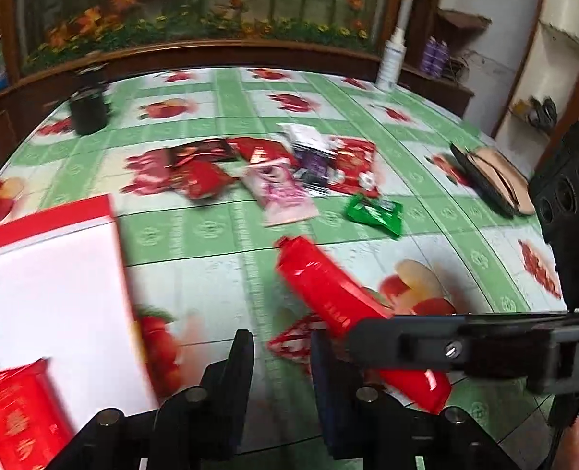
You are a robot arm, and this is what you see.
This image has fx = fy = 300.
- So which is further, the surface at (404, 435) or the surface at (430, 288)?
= surface at (430, 288)
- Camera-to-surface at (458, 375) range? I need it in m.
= 0.165
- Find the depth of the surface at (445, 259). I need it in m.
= 0.246
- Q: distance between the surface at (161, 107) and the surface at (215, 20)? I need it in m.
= 0.990
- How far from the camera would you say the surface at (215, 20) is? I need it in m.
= 1.031
